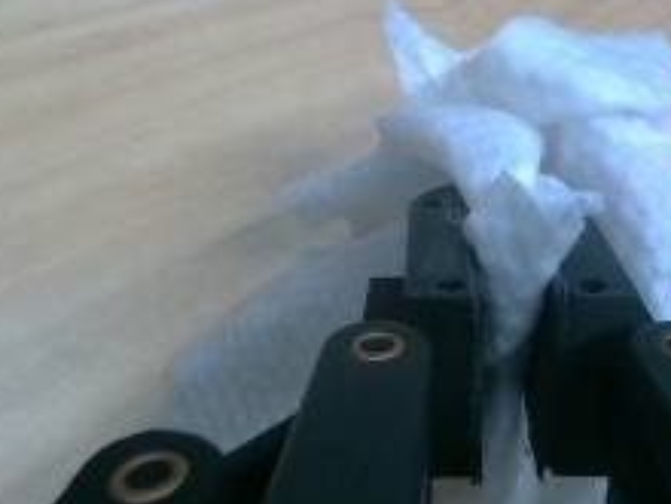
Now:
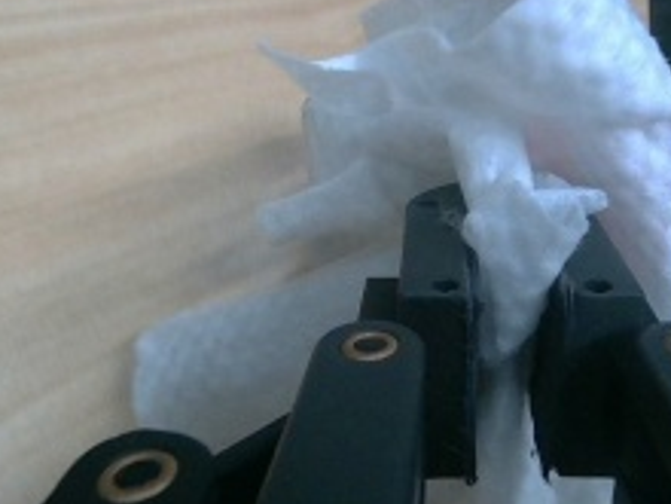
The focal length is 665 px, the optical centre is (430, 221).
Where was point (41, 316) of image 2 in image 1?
[198, 281]
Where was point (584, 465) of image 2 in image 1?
on the gripper
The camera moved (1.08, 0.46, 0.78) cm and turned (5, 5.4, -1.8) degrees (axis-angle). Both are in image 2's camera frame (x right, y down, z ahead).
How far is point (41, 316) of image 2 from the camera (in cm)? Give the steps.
Same point in image 1: (198, 281)
Lens distortion: small
Corrected for the turn = (198, 281) rotated by (-5, -5.4, 1.8) degrees = (119, 335)
Disparity in x = 119 - 41 = 78 px
Pixels from centre = 119 - 430 = -311 px
Depth = (focal length * move right - pixels from centre * move ahead) / disparity = (665 * 1.08 - (-311) * 0.78) / 78 = (718.2 - (-242.58)) / 78 = 960.78 / 78 = 12.3 cm
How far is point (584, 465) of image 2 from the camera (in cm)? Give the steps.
Same point in image 1: it moves with the camera, so can't triangulate
Depth by eye: about 6.7 cm
